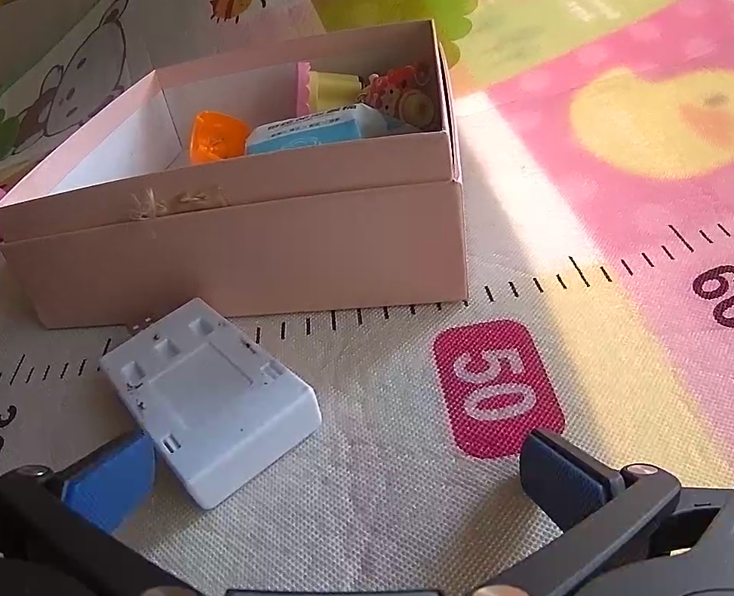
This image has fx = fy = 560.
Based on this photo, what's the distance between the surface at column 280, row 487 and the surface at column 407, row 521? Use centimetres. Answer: around 4.0 centimetres
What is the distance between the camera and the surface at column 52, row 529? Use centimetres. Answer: around 6.5 centimetres
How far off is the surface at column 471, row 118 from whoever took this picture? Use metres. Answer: around 0.339 metres
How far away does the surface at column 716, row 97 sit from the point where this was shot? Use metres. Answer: around 0.258 metres
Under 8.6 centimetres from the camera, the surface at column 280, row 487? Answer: no
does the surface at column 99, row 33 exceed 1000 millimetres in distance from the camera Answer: no
